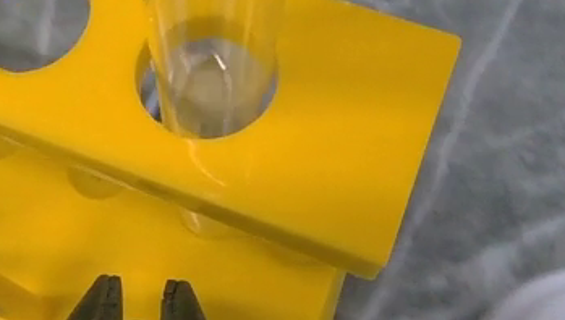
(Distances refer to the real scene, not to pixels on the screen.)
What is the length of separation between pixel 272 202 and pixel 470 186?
137 millimetres

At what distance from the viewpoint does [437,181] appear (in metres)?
0.230

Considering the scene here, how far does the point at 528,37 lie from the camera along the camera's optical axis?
0.246 m

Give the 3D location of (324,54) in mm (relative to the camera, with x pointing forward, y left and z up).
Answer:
(115, -6, 17)

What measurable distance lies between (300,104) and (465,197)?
131mm

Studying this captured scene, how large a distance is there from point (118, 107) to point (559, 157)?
170 millimetres

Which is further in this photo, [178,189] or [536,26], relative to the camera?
[536,26]

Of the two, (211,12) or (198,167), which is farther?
(198,167)

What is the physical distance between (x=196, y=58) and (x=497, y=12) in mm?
179

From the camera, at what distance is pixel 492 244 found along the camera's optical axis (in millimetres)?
227

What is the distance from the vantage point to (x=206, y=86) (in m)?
0.097

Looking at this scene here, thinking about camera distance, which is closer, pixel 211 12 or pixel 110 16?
pixel 211 12

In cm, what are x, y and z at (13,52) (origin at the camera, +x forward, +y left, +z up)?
(22.6, 8.9, 3.6)

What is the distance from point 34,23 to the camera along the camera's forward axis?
22.9cm

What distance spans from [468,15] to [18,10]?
15.0 centimetres

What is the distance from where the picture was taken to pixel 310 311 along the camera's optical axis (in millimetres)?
156

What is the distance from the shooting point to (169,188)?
0.105 metres

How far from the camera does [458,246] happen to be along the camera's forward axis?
0.225m

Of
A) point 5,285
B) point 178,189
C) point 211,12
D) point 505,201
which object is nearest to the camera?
point 211,12

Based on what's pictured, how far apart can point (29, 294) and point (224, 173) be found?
0.067 meters

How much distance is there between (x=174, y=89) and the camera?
99 mm

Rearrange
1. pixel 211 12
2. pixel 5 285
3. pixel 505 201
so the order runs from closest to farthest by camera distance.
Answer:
pixel 211 12 → pixel 5 285 → pixel 505 201

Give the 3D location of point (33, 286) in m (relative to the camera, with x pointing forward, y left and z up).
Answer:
(0.152, 0.057, -0.029)
